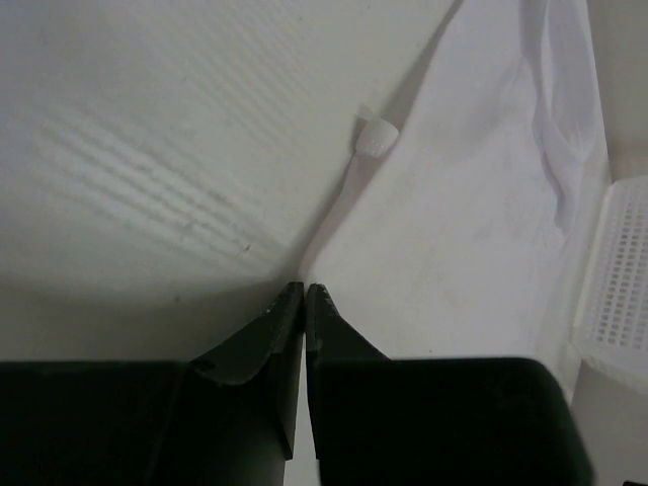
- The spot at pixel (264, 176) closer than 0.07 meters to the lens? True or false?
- False
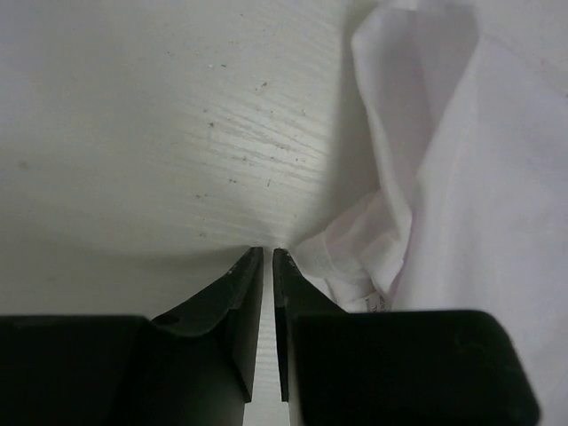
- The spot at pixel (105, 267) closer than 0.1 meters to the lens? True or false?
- False
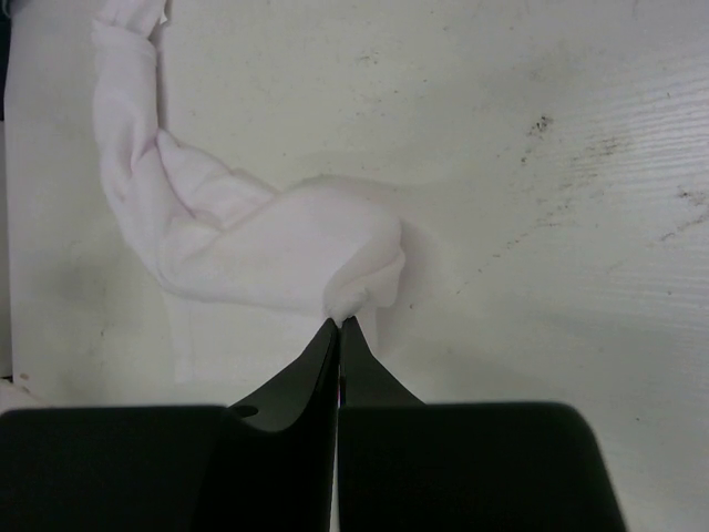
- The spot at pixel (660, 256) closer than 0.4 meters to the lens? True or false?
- True
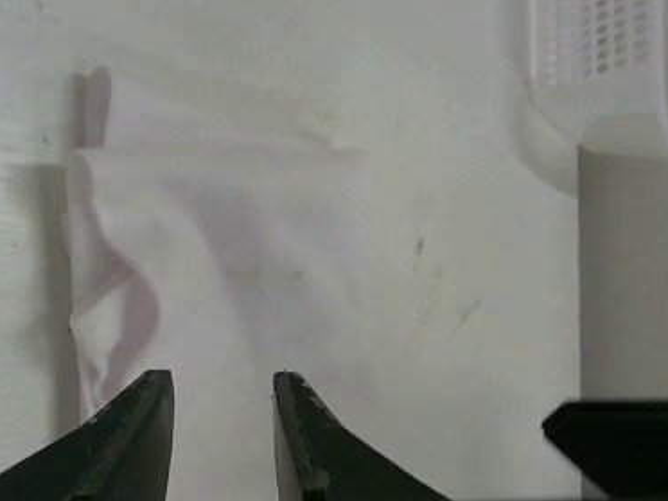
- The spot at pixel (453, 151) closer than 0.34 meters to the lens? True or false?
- False
